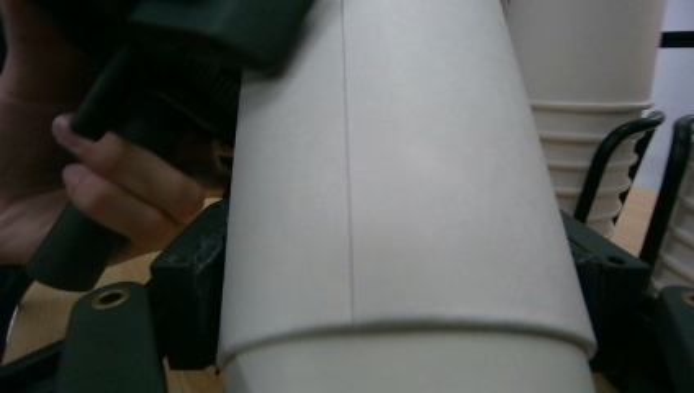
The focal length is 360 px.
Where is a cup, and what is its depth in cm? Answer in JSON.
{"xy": [393, 179], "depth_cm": 5.2}
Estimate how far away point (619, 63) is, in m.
0.17
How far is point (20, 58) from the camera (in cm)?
12.9
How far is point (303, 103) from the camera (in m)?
0.06
